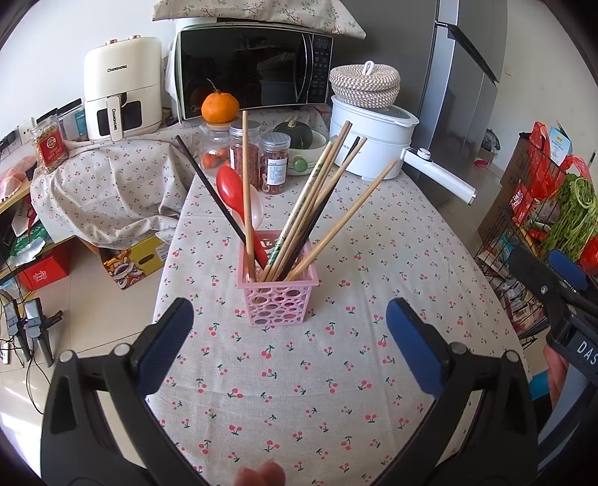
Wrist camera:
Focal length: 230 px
Please tell me the depth of the microwave located at (254, 71) as seen from the camera. Answer: ~49.1 cm
Assess if the white electric pot located at (374, 138) is at a larger distance from the camera than the pink perforated holder located at (279, 295). Write 1 for yes and 0 for no. Answer: 1
Which is nearer to the camera, would you say: the cherry-print tablecloth located at (336, 374) or the air fryer located at (122, 90)? Answer: the cherry-print tablecloth
Give me the depth of the red spoon located at (234, 194). Answer: ~21.6 cm
Could you check which is nearer to the camera, point (419, 256) or point (131, 167)? Answer: point (419, 256)
What's the depth of the table stand jars located at (275, 165) in this frame? Answer: ~42.7 cm
